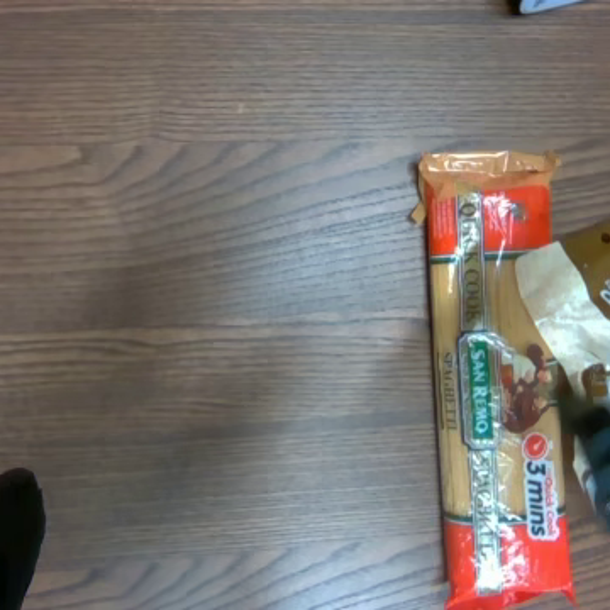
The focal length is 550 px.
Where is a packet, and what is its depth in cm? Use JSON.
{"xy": [485, 195], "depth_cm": 37.0}
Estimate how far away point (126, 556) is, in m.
0.377
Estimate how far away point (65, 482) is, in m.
0.371
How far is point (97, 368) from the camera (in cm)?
37.1
